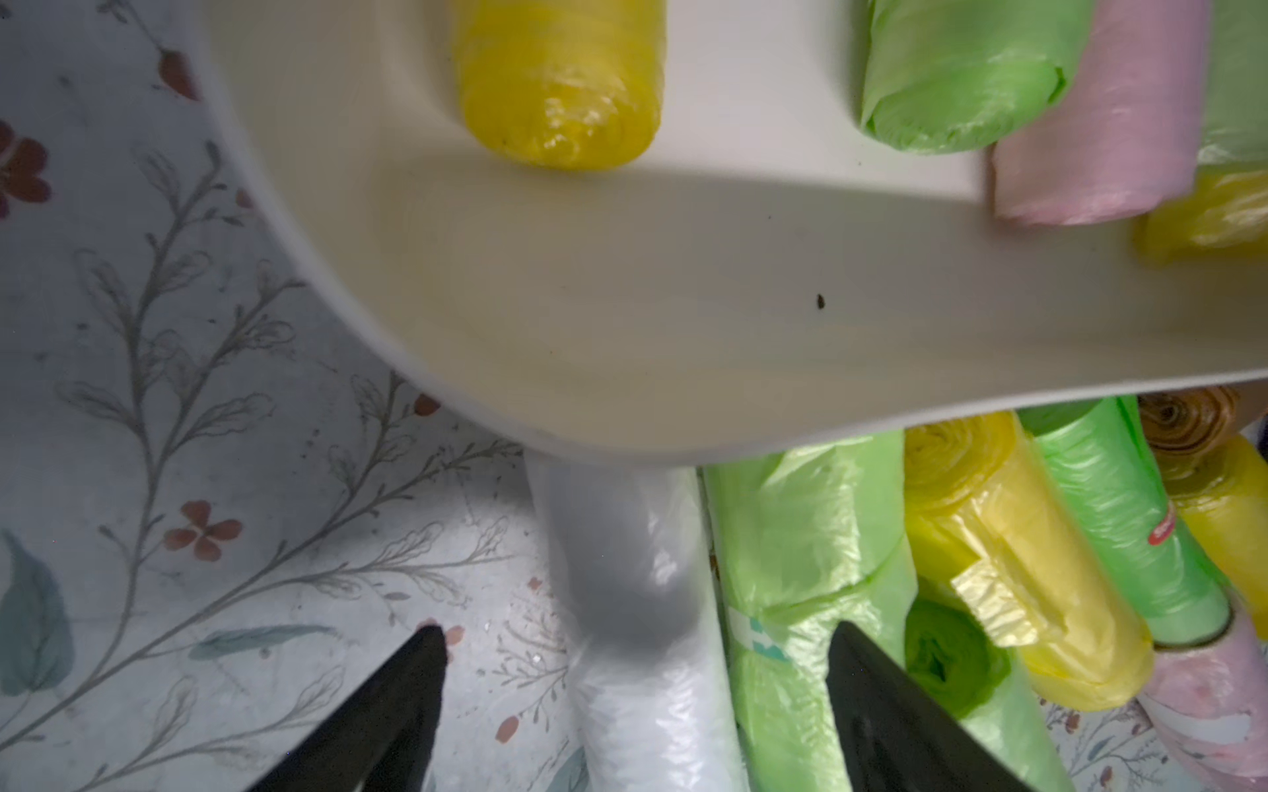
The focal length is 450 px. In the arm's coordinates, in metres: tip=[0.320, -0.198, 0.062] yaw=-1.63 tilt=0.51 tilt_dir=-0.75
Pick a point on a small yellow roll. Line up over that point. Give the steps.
Small yellow roll: at (561, 64)
Spot straight below the gripper: (628, 636)
Gap right in the picture ≈ -0.014 m
Gap up in the picture ≈ 0.107 m
Picture right, in the arm's axes = (cos(yaw), sin(yaw)) = (cos(-1.63), sin(-1.63)) = (-0.059, -0.998)
Picture up, in the arm's axes = (-sin(yaw), cos(yaw)) = (0.998, -0.059)
Move = gap right * picture right + gap up * picture up = -0.014 * (-0.059, -0.998) + 0.107 * (0.998, -0.059) = (0.108, 0.008) m
Target = tip + move = (0.320, -0.198) + (0.108, 0.008) = (0.428, -0.190) m
Distance to move = sqrt(0.108^2 + 0.008^2) = 0.108 m
Lined up to begin with (within 0.02 m)? 0.108 >= 0.02, so no
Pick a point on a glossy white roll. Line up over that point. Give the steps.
Glossy white roll: at (623, 521)
Spot straight below the gripper: (628, 636)
Gap right in the picture ≈ -0.001 m
Gap up in the picture ≈ 0.025 m
Picture right, in the arm's axes = (cos(yaw), sin(yaw)) = (cos(-1.63), sin(-1.63)) = (-0.059, -0.998)
Picture up, in the arm's axes = (-sin(yaw), cos(yaw)) = (0.998, -0.059)
Move = gap right * picture right + gap up * picture up = -0.001 * (-0.059, -0.998) + 0.025 * (0.998, -0.059) = (0.025, 0.000) m
Target = tip + move = (0.320, -0.198) + (0.025, 0.000) = (0.345, -0.198) m
Distance to move = sqrt(0.025^2 + 0.000^2) = 0.025 m
Lined up to begin with (within 0.02 m)? 0.025 >= 0.02, so no
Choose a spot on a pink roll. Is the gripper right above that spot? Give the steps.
Pink roll: at (1103, 158)
Spot straight below the gripper: (628, 636)
Gap right in the picture ≈ 0.152 m
Gap up in the picture ≈ 0.114 m
Picture right, in the arm's axes = (cos(yaw), sin(yaw)) = (cos(-1.63), sin(-1.63)) = (-0.059, -0.998)
Picture up, in the arm's axes = (-sin(yaw), cos(yaw)) = (0.998, -0.059)
Move = gap right * picture right + gap up * picture up = 0.152 * (-0.059, -0.998) + 0.114 * (0.998, -0.059) = (0.105, -0.158) m
Target = tip + move = (0.320, -0.198) + (0.105, -0.158) = (0.425, -0.356) m
Distance to move = sqrt(0.105^2 + (-0.158)^2) = 0.190 m
Lined up (within 0.02 m)? 0.190 >= 0.02, so no
